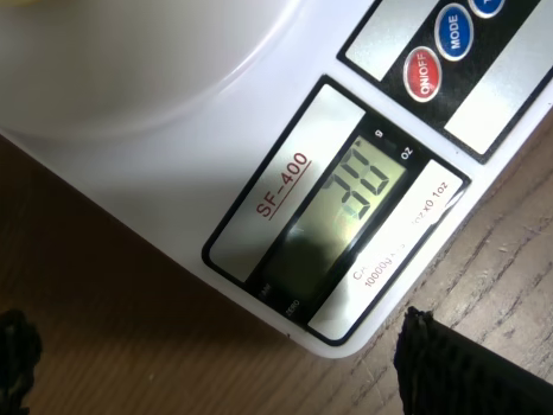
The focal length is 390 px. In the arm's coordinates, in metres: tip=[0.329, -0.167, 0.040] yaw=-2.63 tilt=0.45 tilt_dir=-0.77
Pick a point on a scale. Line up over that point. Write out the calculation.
Scale: at (291, 125)
Going straight down, the gripper lands at: (230, 305)
Gap right in the picture: about 0.019 m
Gap up in the picture: about 0.057 m
Picture right, in the arm's axes = (cos(yaw), sin(yaw)) = (cos(-2.63), sin(-2.63)) = (-0.872, -0.490)
Picture up, in the arm's axes = (-sin(yaw), cos(yaw)) = (0.490, -0.872)
Move = gap right * picture right + gap up * picture up = 0.019 * (-0.872, -0.490) + 0.057 * (0.490, -0.872) = (0.011, -0.059) m
Goal = tip + move = (0.329, -0.167) + (0.011, -0.059) = (0.340, -0.226) m
Distance to move = sqrt(0.011^2 + (-0.059)^2) = 0.060 m
Lined up before the move (within 0.02 m)? 0.060 >= 0.02, so no
